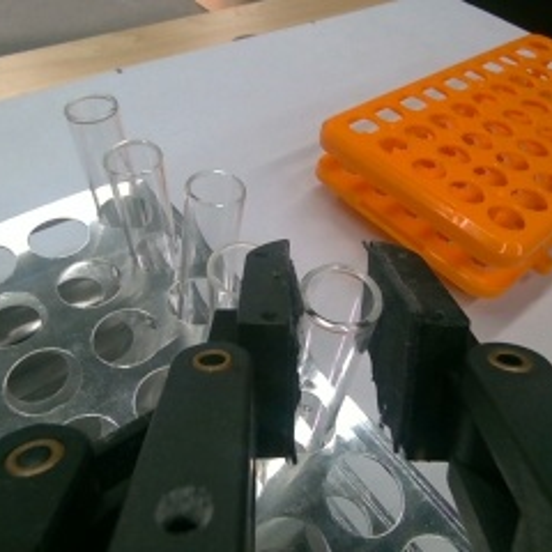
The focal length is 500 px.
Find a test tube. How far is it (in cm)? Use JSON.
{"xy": [93, 118], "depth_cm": 14.2}
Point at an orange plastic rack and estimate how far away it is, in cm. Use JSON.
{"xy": [477, 159], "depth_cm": 25.7}
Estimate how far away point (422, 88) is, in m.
0.304
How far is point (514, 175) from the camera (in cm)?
25.1
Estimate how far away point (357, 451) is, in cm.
11.0
